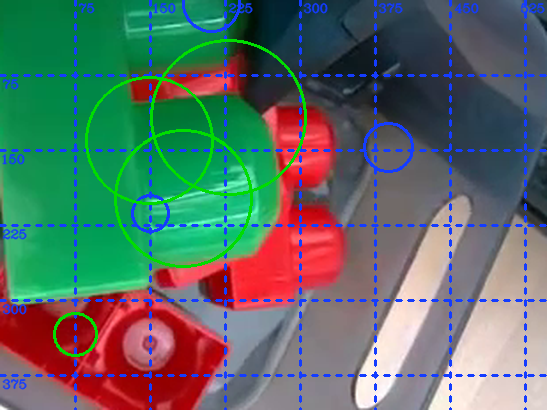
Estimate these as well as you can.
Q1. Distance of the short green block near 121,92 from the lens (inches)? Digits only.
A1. 2.9

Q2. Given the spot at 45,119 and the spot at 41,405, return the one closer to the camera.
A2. spot at 45,119

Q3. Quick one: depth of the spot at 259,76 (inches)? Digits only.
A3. 3.4

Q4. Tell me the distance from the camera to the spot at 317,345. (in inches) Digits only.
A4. 8.0

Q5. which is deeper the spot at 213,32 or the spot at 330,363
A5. spot at 330,363

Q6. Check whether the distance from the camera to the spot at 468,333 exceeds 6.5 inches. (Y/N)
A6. Y

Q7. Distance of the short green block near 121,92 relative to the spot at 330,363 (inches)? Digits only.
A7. 6.0

